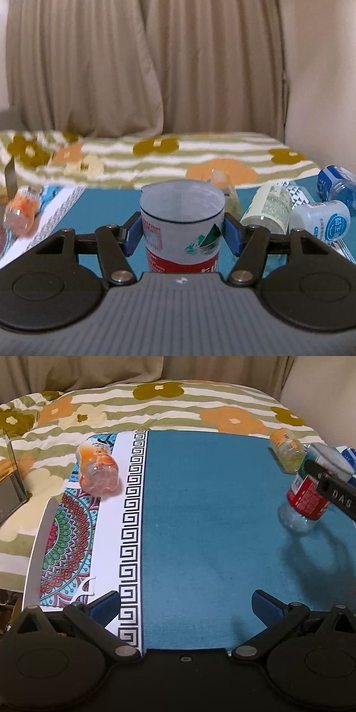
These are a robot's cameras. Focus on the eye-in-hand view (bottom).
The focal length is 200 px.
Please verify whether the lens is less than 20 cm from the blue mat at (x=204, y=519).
No.
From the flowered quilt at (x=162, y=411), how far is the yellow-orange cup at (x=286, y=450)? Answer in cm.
63.6 cm.
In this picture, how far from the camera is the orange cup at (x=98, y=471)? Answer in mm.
237 mm.
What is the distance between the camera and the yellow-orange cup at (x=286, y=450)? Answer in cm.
30.1 cm.
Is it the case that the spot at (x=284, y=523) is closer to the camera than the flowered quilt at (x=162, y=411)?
Yes.
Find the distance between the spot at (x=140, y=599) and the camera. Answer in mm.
210 mm.
